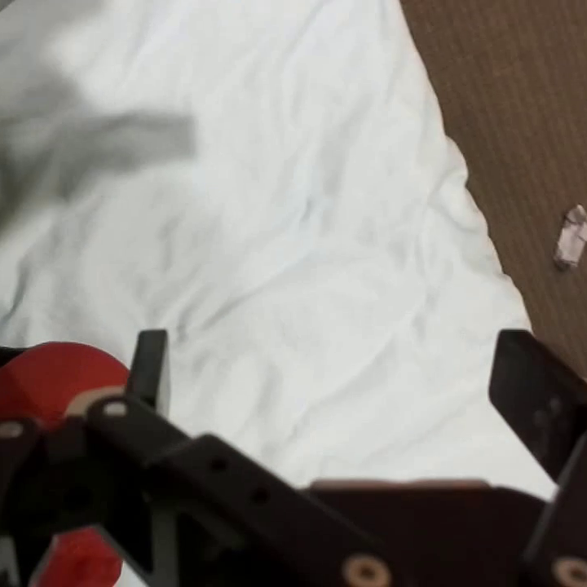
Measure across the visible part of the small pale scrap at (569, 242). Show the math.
Physical span ≈ 16.5 cm
Endpoints: (556, 266), (586, 212)
Span in pixels = sqrt((586 - 556)^2 + (266 - 212)^2) = 62 px
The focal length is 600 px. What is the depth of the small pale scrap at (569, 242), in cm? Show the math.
Distance from the camera = focal length * physical span / span in pixels = 600 * 16.5 / 62 = 159.7 cm
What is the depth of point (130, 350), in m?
0.486
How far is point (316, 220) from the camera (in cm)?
50.8
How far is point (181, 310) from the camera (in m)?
0.491
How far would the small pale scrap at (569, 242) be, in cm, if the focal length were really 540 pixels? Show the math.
Distance from the camera = focal length * physical span / span in pixels = 540 * 16.5 / 62 = 143.7 cm
